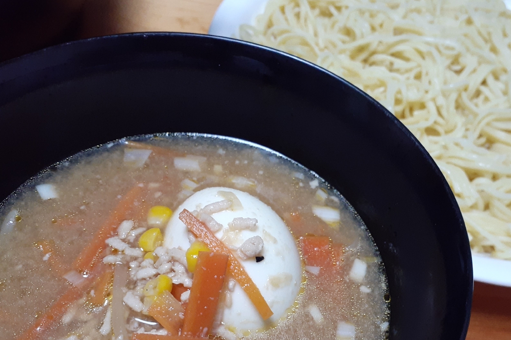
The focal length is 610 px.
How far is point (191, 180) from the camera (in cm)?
24.4
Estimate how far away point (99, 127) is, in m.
0.232
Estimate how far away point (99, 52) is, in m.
0.202
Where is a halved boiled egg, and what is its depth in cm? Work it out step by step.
Location: (244, 248)
Edge pixels: (207, 189), (284, 313)
Apparent span = √((284 - 207)² + (313 - 189)²) = 146 px
True span ≈ 5.2 cm
Depth = focal length × true span / apparent span = 610 × 5.2 / 146 = 21.7 cm
